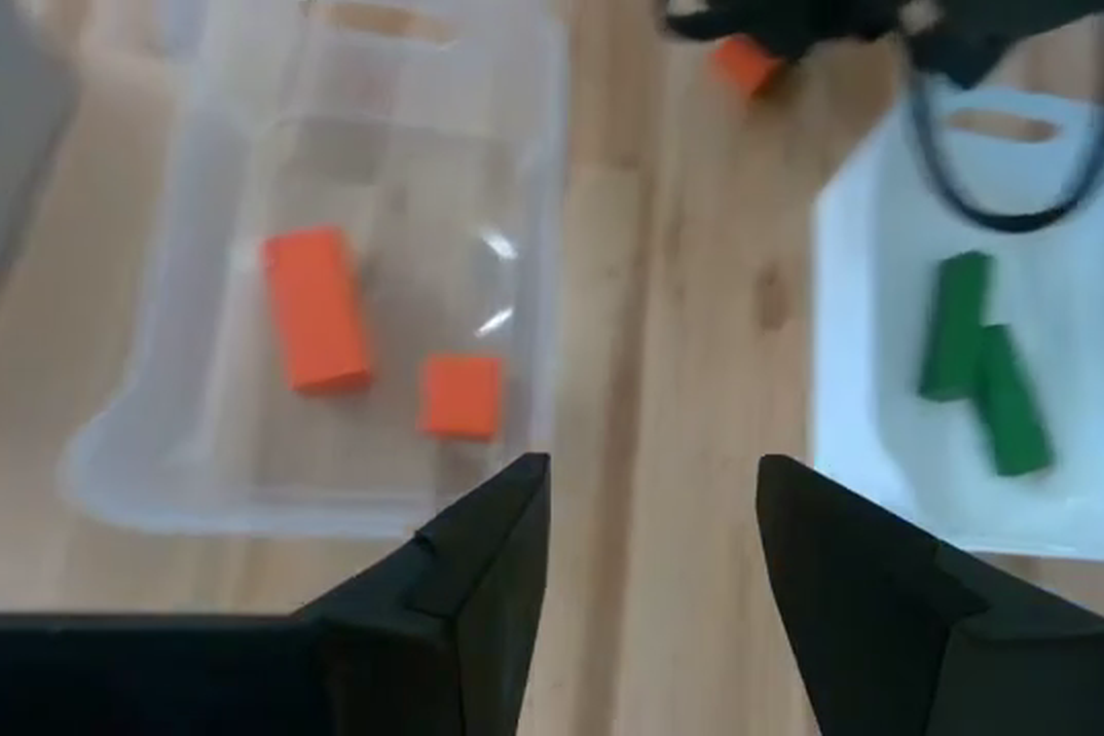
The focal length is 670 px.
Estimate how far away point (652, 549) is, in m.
0.298
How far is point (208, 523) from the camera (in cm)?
26.5
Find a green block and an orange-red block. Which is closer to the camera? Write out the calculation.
Green block: at (954, 338), depth: about 32.6 cm
Orange-red block: at (305, 255), depth: about 26.0 cm
Compare the depths: 26.0 < 32.6
Closer to the camera: orange-red block
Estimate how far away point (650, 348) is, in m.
0.315
